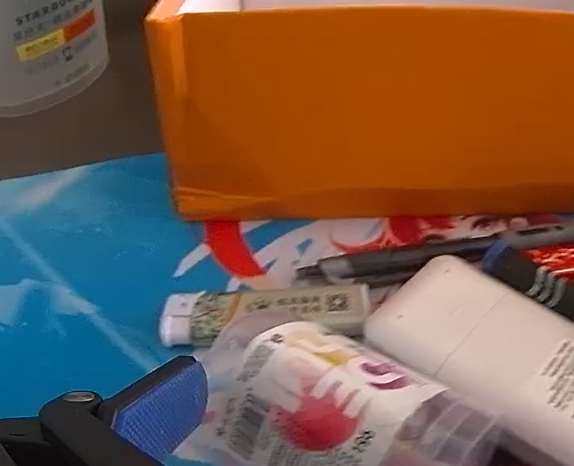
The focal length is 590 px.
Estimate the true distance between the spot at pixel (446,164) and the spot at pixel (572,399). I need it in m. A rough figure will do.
0.11 m
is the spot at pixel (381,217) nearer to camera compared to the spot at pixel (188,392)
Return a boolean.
false
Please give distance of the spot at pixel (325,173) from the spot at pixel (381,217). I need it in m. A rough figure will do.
0.04 m
